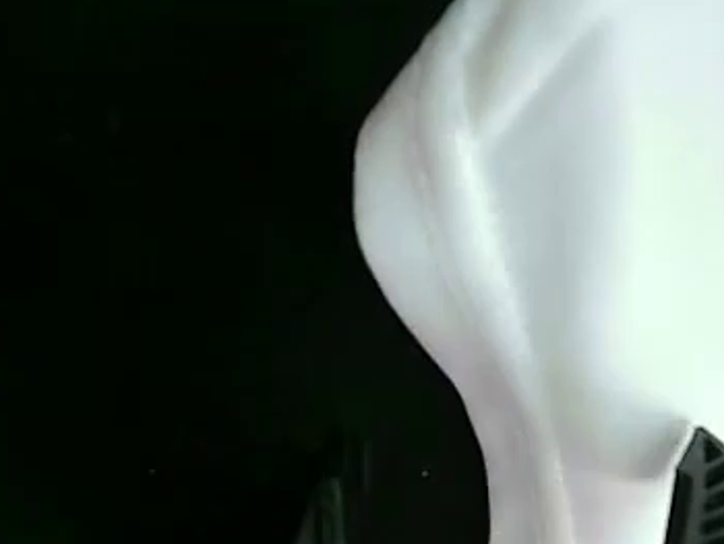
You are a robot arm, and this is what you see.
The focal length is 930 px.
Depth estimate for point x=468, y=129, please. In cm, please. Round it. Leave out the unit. 12
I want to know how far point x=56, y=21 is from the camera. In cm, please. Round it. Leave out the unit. 13
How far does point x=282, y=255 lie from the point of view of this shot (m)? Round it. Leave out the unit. 0.14
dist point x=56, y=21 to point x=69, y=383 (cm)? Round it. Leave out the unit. 6
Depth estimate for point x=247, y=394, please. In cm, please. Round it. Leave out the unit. 16
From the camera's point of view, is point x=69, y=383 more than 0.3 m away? No
